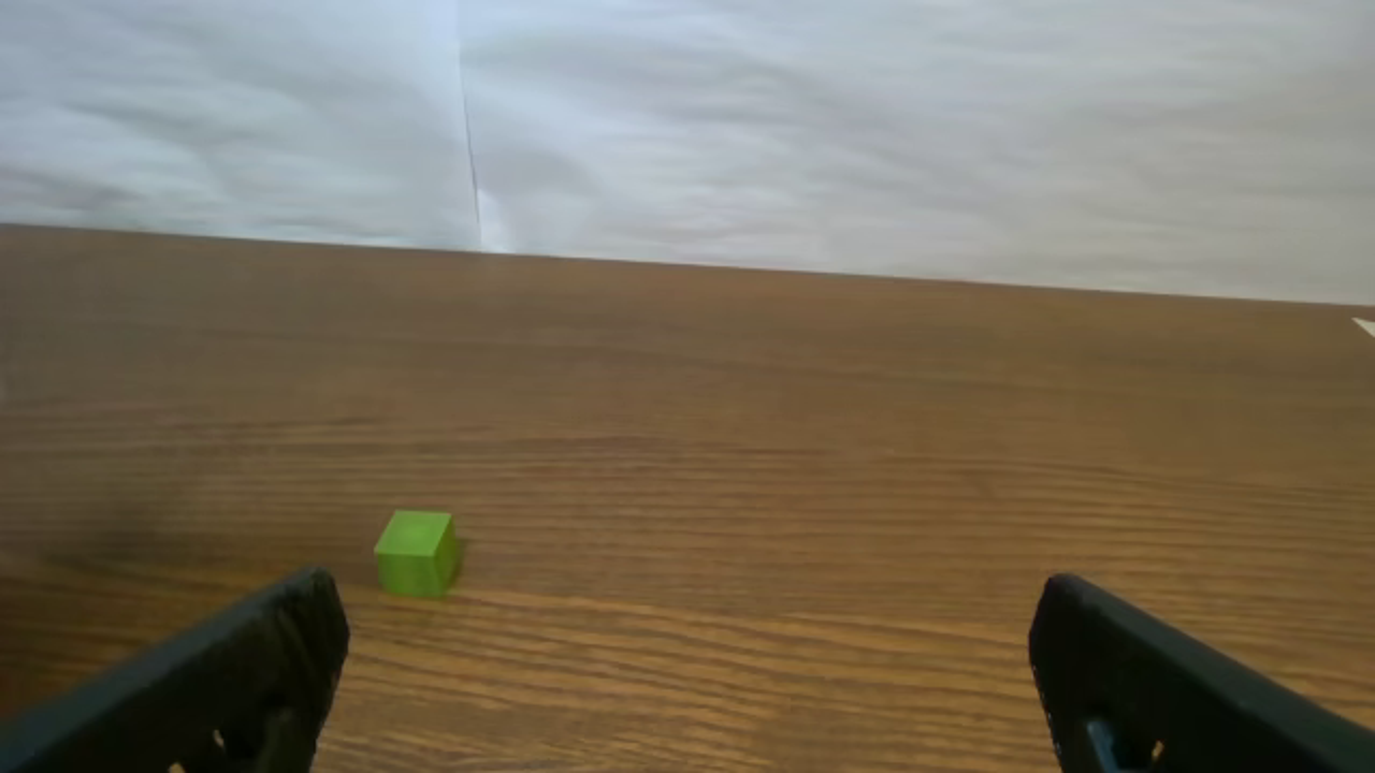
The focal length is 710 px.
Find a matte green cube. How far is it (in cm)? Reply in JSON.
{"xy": [417, 548], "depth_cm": 30.3}
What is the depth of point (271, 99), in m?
0.595
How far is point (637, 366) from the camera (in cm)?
49.5
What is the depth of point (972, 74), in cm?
54.8
